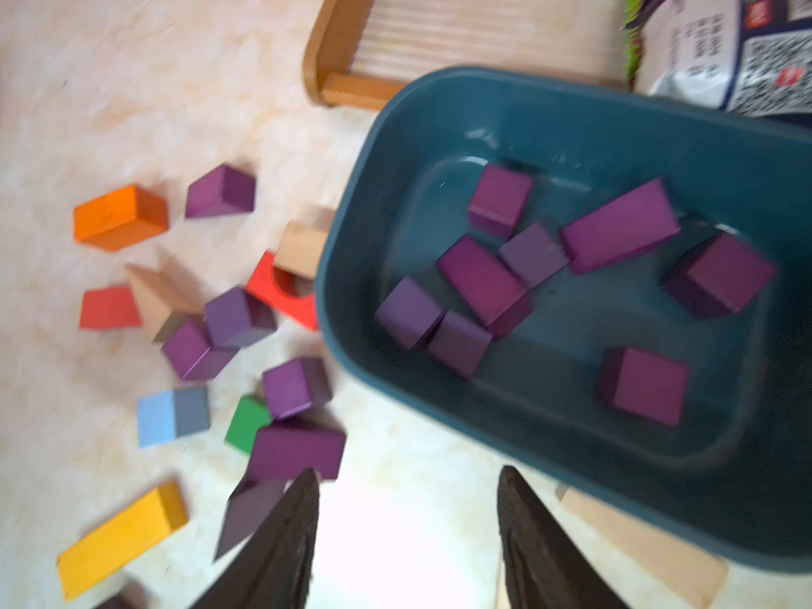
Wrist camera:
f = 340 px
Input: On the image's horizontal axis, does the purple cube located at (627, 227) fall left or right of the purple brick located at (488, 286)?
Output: right
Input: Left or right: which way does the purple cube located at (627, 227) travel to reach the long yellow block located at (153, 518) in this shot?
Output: left
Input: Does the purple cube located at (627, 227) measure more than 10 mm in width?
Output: Yep.
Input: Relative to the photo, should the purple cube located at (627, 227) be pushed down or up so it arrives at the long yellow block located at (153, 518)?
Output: down
